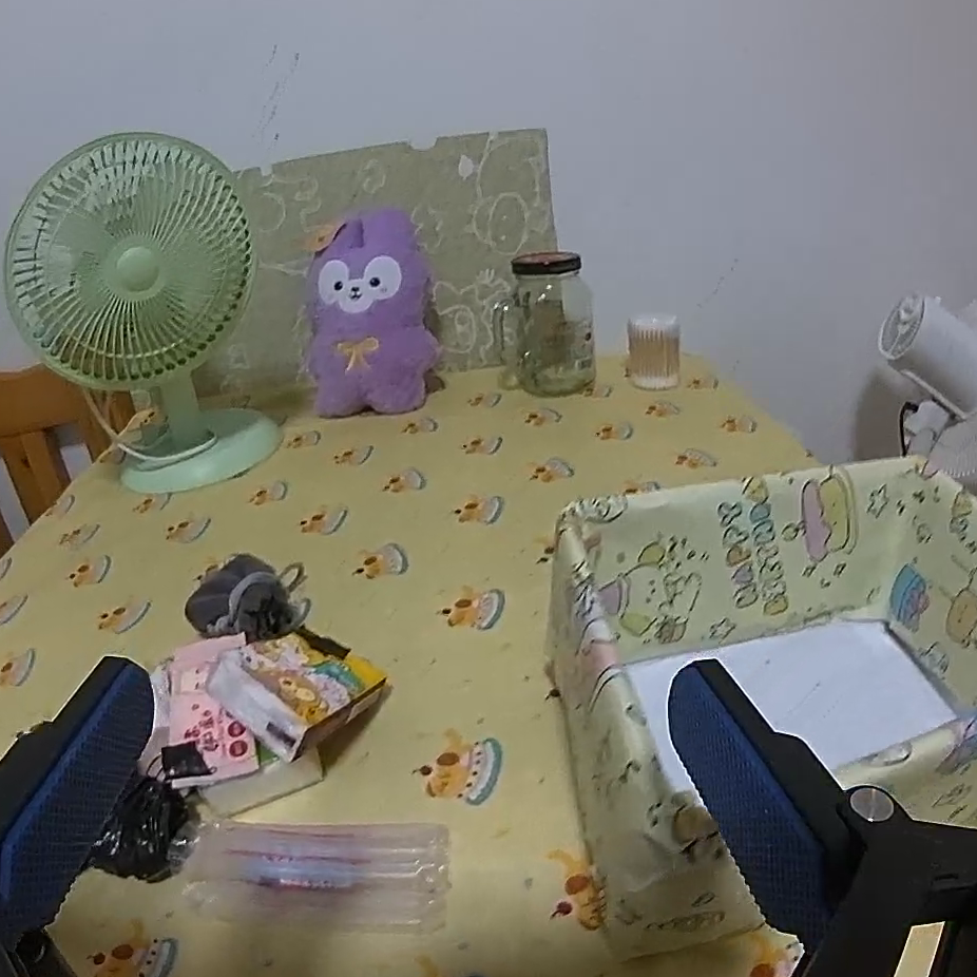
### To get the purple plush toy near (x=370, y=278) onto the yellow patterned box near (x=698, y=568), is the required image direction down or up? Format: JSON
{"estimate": "down"}

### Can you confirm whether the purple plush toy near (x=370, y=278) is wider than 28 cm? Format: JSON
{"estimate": false}

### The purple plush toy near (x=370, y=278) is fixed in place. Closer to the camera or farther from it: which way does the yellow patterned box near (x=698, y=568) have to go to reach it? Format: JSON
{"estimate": "farther"}

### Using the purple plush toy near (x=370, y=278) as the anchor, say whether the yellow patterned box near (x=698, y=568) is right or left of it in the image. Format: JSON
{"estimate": "right"}

